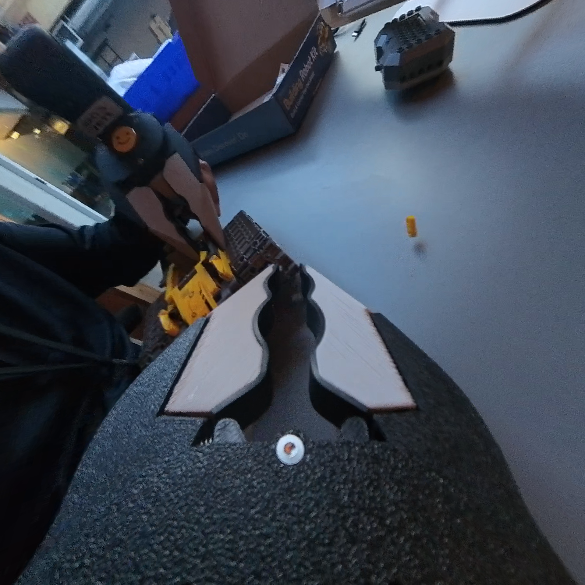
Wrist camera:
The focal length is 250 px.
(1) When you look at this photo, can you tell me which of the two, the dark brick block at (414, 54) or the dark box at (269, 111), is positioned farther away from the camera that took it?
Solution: the dark box
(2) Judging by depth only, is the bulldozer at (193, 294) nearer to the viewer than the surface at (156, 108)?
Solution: yes
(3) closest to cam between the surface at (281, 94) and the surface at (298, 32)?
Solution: the surface at (281, 94)
